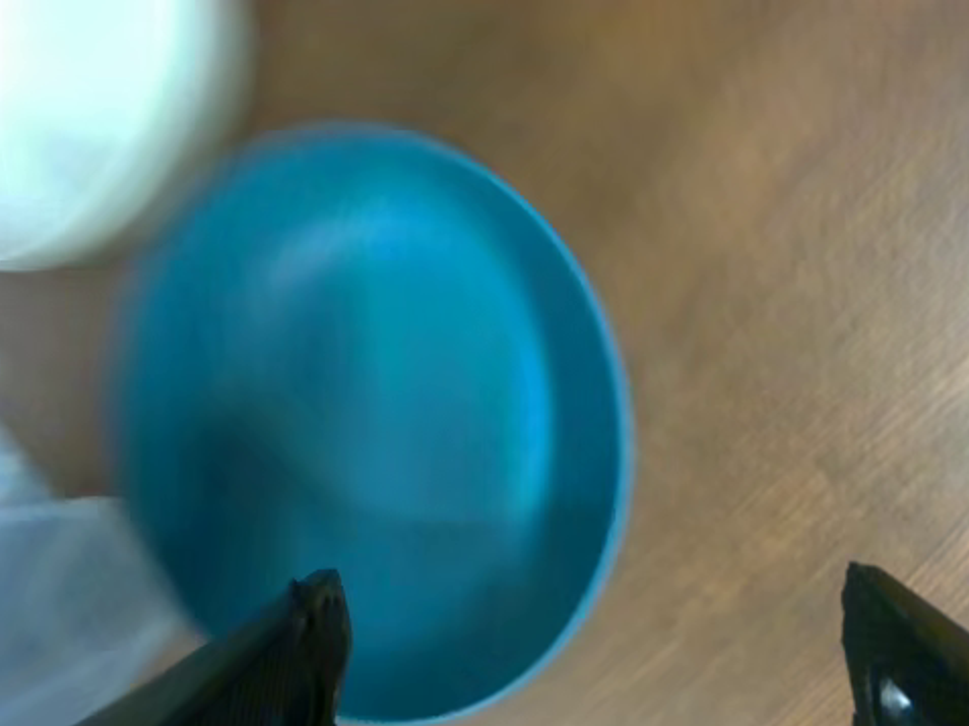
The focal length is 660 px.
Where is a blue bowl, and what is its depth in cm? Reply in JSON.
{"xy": [374, 415], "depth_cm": 26.6}
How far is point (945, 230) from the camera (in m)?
0.210
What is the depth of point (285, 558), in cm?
26.1
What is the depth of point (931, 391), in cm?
21.4
